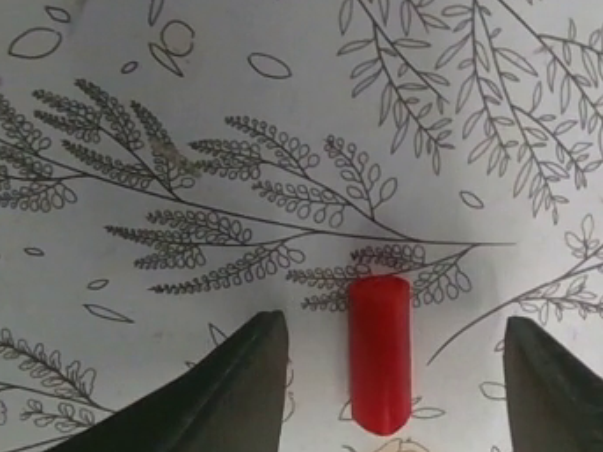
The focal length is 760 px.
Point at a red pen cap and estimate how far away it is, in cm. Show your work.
Location: (378, 354)
Endpoints: (379, 275), (381, 435)
Size in the image = sqrt((381 - 379)^2 + (435 - 275)^2) = 160 px
Actual size: about 3.4 cm
Depth = focal length * actual size / size in the image = 760 * 3.4 / 160 = 16.1 cm
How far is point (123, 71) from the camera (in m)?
0.13
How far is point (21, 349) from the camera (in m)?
0.14
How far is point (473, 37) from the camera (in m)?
0.14
